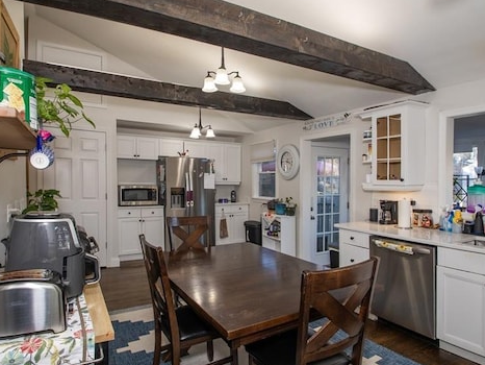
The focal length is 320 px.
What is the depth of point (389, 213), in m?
3.535
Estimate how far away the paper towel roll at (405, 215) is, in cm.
326.6
